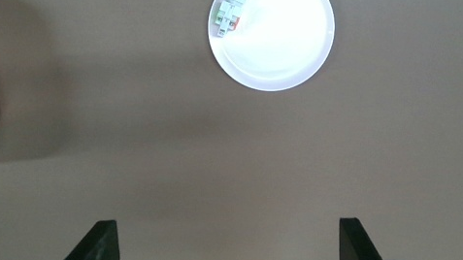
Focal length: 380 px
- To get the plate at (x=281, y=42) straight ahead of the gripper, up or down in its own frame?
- You'd move up.
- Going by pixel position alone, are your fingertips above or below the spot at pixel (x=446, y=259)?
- In the frame, the fingertips are above the spot at pixel (x=446, y=259).
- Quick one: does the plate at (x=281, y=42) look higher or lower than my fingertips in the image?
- The plate at (x=281, y=42) is higher in the image.
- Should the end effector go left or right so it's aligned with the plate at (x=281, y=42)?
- Pretty sure it's right.
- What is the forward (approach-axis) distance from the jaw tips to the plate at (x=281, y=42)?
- The plate at (x=281, y=42) is 16.3 in ahead.
